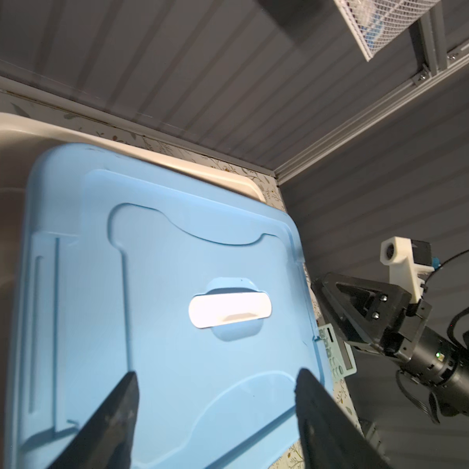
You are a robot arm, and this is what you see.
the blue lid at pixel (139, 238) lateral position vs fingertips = Left: 2 inches.
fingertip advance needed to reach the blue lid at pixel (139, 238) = 4 inches.
